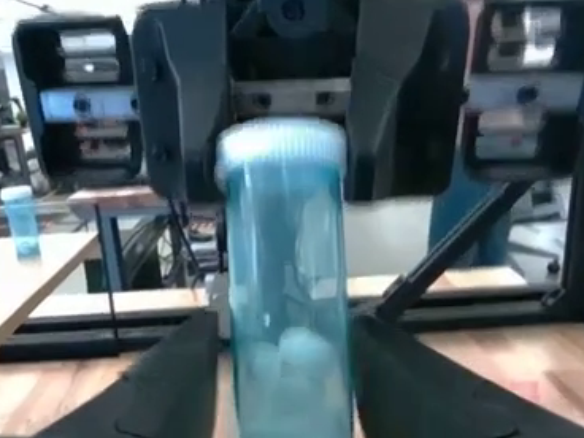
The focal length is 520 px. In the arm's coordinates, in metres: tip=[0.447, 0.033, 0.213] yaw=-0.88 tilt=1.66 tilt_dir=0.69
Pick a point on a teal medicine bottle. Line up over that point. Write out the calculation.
Teal medicine bottle: pixel (283, 245)
Spot straight below the gripper: (293, 338)
Error right in the picture ≈ -0.002 m
Error up in the picture ≈ -0.007 m, after correcting for the viewing angle (in raw pixels, the point is above the landing spot)
Picture right, in the arm's axes = (cos(yaw), sin(yaw)) = (cos(-0.88), sin(-0.88)) = (0.637, -0.771)
Picture up, in the arm's axes = (-sin(yaw), cos(yaw)) = (0.771, 0.637)
Move = error right × picture right + error up × picture up = -0.002 × (0.637, -0.771) + (-0.007) × (0.771, 0.637) = (-0.007, -0.003) m
Goal = tip + move = (0.447, 0.033) + (-0.007, -0.003) = (0.440, 0.030) m
Length of the move = √((-0.007)² + (-0.003)²) = 0.008 m
Already lined up (within 0.02 m)? 0.008 < 0.02, so yes
